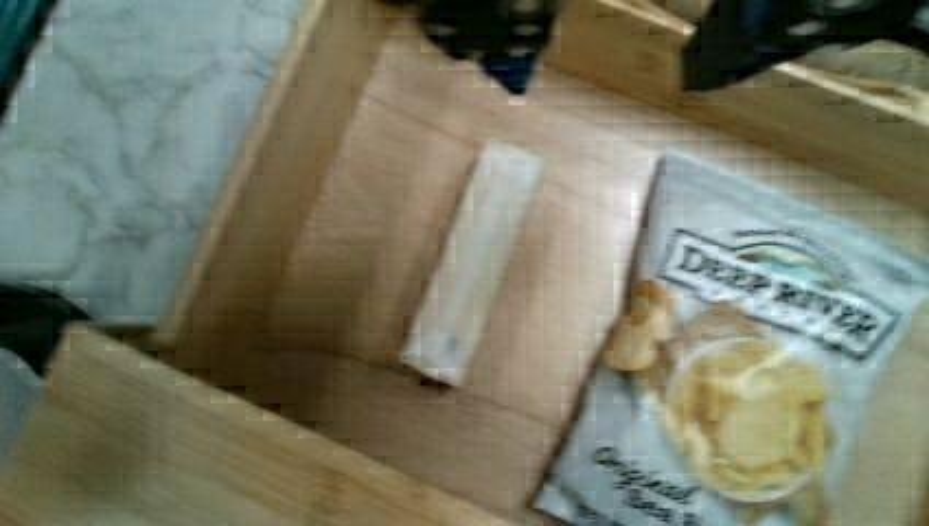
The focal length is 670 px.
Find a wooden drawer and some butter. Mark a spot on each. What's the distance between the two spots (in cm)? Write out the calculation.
Wooden drawer: at (327, 220), depth ≈ 35.8 cm
Butter: at (474, 264), depth ≈ 31.9 cm
Gap across the image ≈ 8.1 cm
Depth gap = 35.8 - 31.9 = 3.9 cm
Straight-line distance = √(gap across the image² + depth gap²) = √(8.1² + 3.9²) = 9.0 cm
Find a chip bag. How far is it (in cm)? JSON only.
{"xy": [746, 360], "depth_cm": 29.6}
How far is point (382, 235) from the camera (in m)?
0.356
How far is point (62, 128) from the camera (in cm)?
40.7
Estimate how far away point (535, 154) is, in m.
0.355
